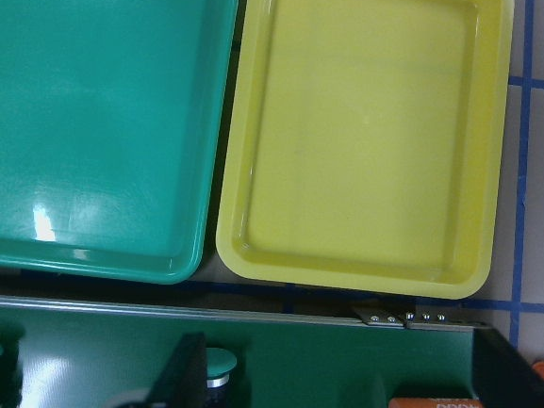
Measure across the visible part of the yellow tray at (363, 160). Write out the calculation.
True span ~ 26.1 cm
Edge pixels: (234, 106), (501, 133)
Span in pixels = sqrt((501 - 234)**2 + (133 - 106)**2) = 268 px
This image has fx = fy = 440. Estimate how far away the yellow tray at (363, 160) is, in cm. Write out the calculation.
Depth = focal length * true span / span in pixels = 440 * 26.1 / 268 = 42.9 cm
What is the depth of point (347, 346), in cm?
36.5
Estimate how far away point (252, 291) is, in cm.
42.3
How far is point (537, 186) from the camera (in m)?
0.46
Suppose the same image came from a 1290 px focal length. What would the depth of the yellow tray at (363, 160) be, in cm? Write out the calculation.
Depth = focal length * true span / span in pixels = 1290 * 26.1 / 268 = 125.6 cm
